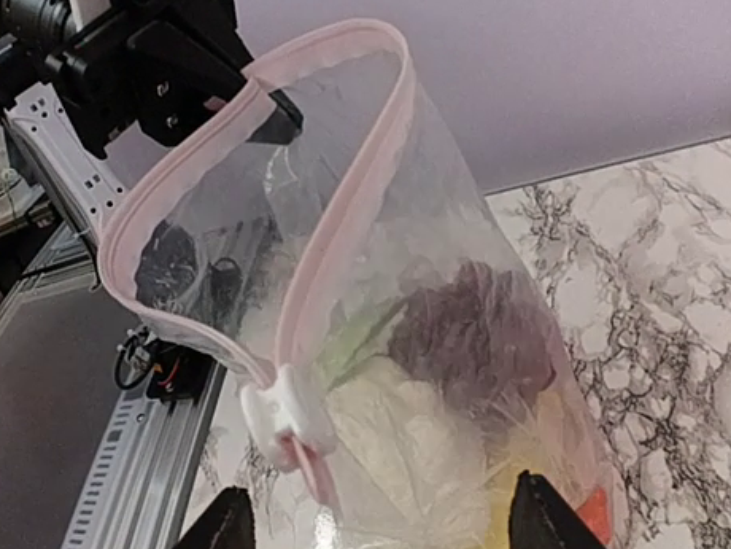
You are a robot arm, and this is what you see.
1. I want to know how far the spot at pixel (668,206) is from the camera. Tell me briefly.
In camera coordinates, the spot at pixel (668,206) has a depth of 51.1 cm.
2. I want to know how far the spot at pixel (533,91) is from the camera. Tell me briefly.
In camera coordinates, the spot at pixel (533,91) has a depth of 61.8 cm.
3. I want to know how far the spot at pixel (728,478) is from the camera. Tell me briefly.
In camera coordinates, the spot at pixel (728,478) has a depth of 29.6 cm.
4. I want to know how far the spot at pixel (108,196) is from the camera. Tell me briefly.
In camera coordinates, the spot at pixel (108,196) has a depth of 49.9 cm.
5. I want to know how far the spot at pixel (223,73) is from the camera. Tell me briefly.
In camera coordinates, the spot at pixel (223,73) has a depth of 21.1 cm.
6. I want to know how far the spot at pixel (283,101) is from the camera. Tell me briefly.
In camera coordinates, the spot at pixel (283,101) has a depth of 21.5 cm.
